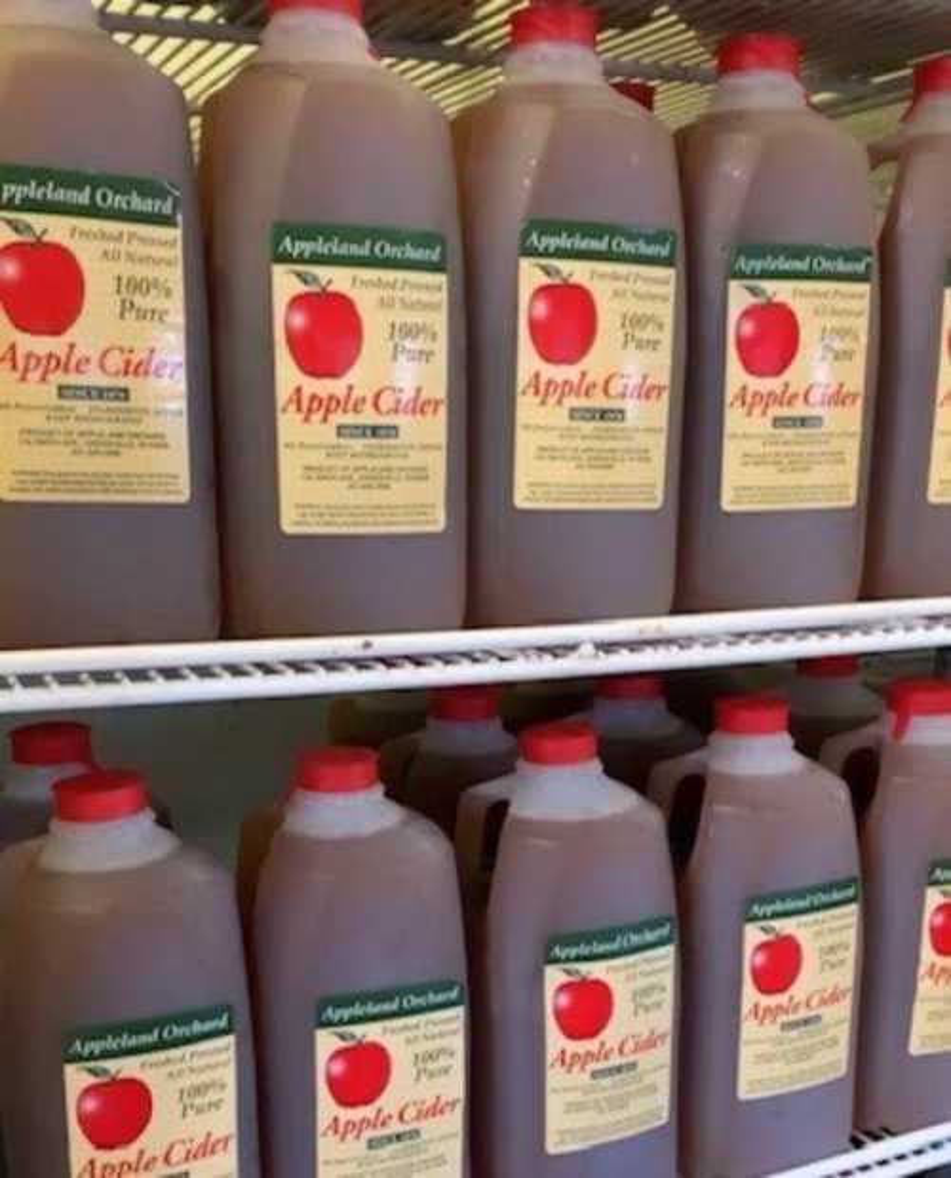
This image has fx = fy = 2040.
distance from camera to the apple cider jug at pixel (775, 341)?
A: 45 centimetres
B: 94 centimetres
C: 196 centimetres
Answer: B
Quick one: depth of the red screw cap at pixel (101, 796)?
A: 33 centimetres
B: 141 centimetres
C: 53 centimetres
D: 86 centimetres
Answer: D
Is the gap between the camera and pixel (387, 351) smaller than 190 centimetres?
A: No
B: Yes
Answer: B
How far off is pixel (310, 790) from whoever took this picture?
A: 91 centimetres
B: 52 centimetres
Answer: A
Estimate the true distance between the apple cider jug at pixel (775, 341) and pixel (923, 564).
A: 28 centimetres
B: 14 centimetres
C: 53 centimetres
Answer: B
